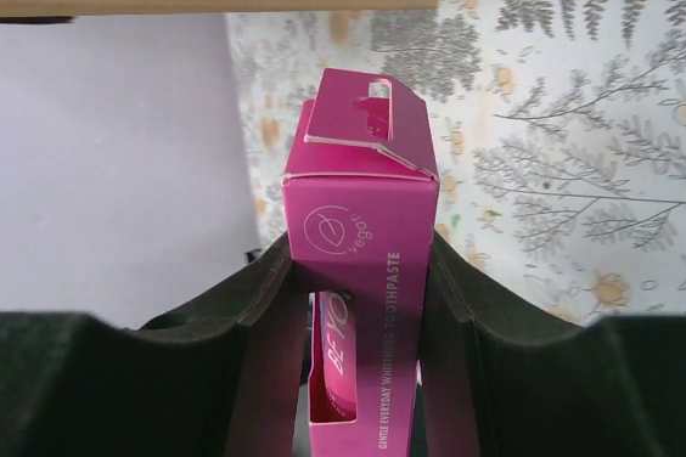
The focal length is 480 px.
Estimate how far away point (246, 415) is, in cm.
6.6
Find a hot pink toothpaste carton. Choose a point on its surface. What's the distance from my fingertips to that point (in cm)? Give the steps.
Where the fingertips would meet: pixel (363, 232), depth ≈ 14.9 cm
Hot pink toothpaste carton: pixel (360, 178), depth ≈ 9.8 cm
Forward = object depth - fingertip depth = 9.8 - 14.9 = -5.1 cm
Right of the fingertips ≈ 0.0 cm
Down from the fingertips ≈ -1.8 cm
Distance = √(forward² + right² + down²) = √((-5.1)² + 0.0² + (-1.8)²) = 5.4 cm
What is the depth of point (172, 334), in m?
0.063
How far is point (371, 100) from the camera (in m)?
0.125
